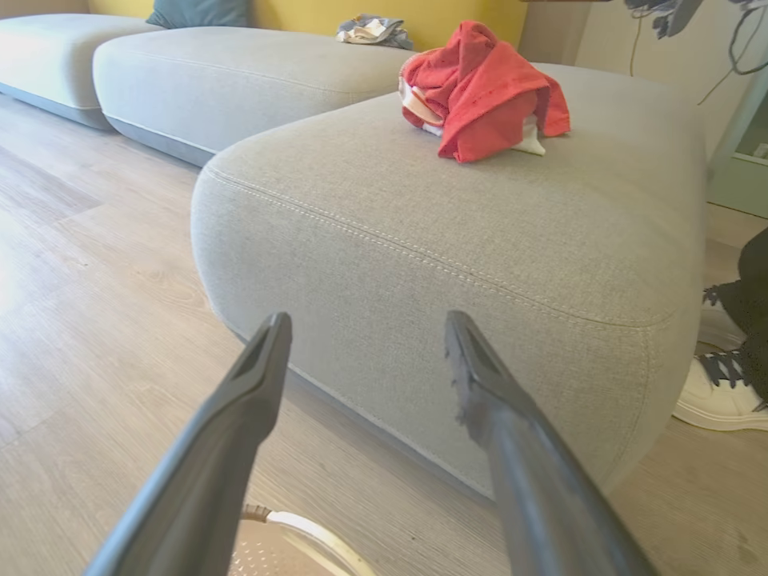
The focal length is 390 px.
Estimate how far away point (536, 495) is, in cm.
6.0
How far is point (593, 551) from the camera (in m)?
0.051
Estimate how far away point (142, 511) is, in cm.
5.9
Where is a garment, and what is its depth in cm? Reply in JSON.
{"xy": [476, 85], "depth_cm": 38.8}
